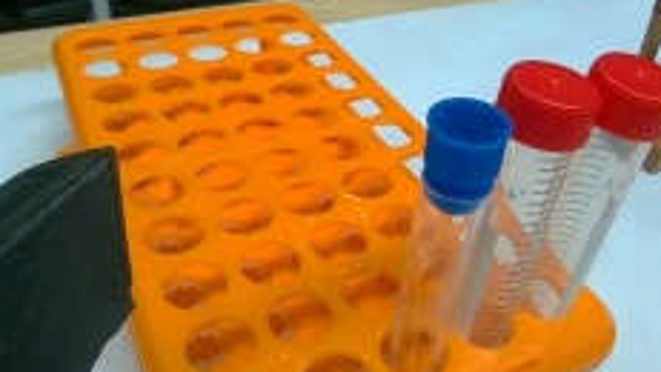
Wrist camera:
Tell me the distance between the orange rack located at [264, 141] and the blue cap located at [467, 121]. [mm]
128 mm.

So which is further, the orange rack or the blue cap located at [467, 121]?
The orange rack.

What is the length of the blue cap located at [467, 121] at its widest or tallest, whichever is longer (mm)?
23 mm.

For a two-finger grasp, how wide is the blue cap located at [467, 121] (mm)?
14 mm.

